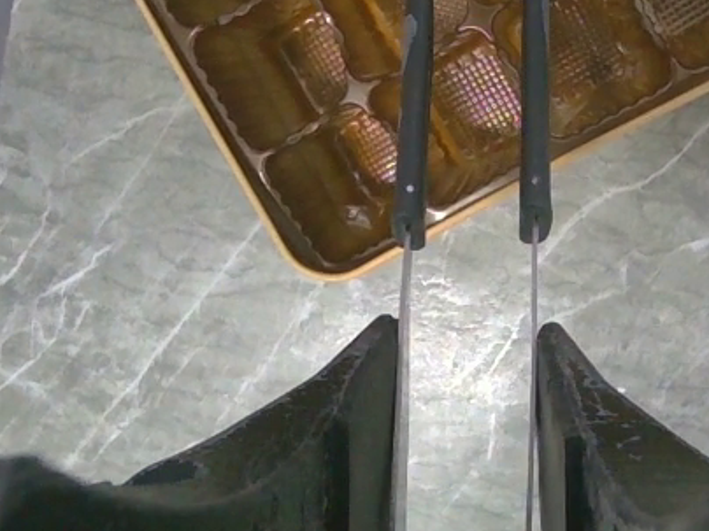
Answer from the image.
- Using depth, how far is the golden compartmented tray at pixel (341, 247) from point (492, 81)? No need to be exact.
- About 8 cm.
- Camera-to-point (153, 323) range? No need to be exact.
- Maybe 34 cm.
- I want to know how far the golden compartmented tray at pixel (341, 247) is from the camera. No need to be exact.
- Somewhere near 26 cm.
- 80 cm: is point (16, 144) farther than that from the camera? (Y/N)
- N
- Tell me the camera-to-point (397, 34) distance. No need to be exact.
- 26 cm, roughly.
